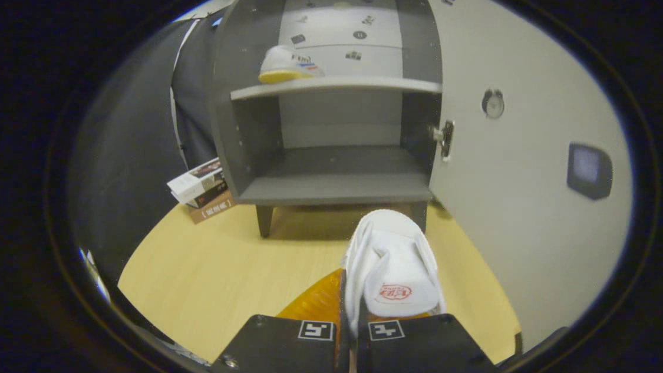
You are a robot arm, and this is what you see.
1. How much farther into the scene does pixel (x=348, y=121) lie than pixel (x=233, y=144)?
215 millimetres.
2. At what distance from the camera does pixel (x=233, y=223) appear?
459 millimetres.
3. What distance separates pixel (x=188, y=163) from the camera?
882 millimetres.
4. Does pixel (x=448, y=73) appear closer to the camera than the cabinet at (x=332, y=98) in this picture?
Yes.
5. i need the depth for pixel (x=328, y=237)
394 millimetres.
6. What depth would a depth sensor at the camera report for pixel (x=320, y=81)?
229 millimetres.
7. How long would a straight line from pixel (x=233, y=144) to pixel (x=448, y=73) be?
370 millimetres.
